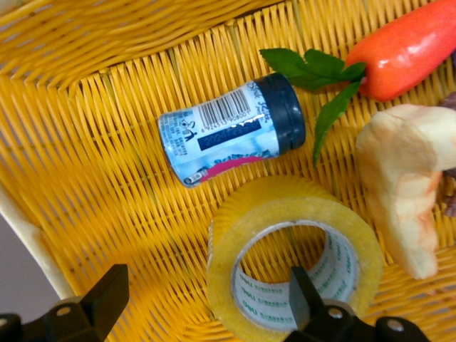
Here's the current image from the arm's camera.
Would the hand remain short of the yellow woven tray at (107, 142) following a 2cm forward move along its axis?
yes

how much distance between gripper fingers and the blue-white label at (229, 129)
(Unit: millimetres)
around 85mm

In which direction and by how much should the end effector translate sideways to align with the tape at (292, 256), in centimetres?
right: 6.2cm

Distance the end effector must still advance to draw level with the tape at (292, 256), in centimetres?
around 5.7cm

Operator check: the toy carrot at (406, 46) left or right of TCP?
right

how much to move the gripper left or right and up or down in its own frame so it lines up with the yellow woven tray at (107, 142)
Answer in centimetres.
left: 7.5cm; up: 7.7cm

